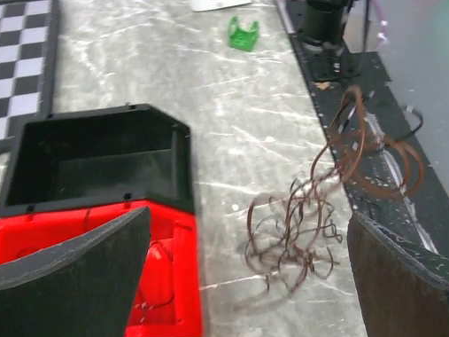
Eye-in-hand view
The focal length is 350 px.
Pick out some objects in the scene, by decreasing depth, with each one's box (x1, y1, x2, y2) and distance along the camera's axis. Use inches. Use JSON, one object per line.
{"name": "green plastic part", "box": [228, 16, 259, 51], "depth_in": 21.5}
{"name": "brown wire bundle", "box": [244, 85, 424, 294], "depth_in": 15.6}

